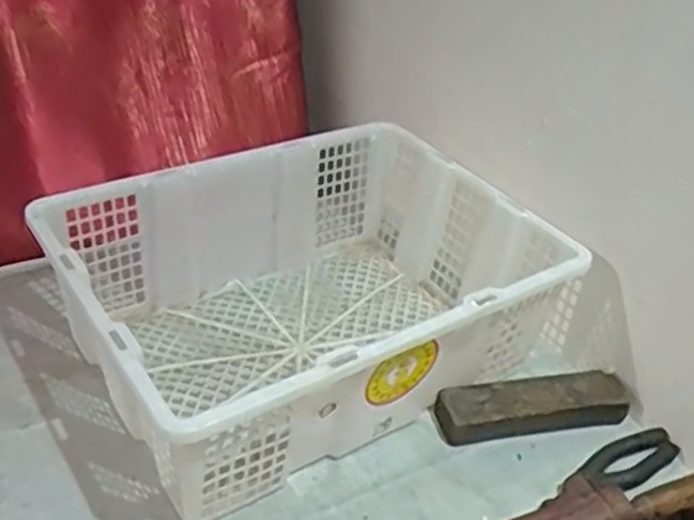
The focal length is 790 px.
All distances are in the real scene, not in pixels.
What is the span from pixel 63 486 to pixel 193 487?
0.437ft

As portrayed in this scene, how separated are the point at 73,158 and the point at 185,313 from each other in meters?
0.305

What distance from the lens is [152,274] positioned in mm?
896

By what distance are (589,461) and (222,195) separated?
18.97 inches

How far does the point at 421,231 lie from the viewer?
99.4 centimetres

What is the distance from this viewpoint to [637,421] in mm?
839

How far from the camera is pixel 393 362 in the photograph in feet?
2.314

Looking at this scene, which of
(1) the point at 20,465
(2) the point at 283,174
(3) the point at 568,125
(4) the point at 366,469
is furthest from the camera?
(2) the point at 283,174

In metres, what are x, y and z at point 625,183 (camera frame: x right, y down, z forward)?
(0.275, -0.076, 0.792)

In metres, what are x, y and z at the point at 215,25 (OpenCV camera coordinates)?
(-0.180, -0.321, 1.073)

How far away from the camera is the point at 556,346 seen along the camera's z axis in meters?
0.914

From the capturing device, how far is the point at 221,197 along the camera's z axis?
90.3 centimetres

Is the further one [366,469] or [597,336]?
[597,336]

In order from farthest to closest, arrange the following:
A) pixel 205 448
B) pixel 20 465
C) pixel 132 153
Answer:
pixel 132 153 > pixel 20 465 > pixel 205 448

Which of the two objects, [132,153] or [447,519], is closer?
[447,519]

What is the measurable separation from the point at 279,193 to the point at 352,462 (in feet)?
1.119

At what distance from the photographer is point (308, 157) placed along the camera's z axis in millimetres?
954

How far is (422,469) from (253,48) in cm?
63.2

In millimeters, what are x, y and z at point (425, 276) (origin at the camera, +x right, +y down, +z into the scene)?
(99, 20, 1005)

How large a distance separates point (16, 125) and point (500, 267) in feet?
1.953

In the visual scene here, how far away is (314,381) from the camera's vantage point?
0.628 m

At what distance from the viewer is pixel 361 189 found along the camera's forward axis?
103.5cm

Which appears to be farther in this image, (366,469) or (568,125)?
(568,125)
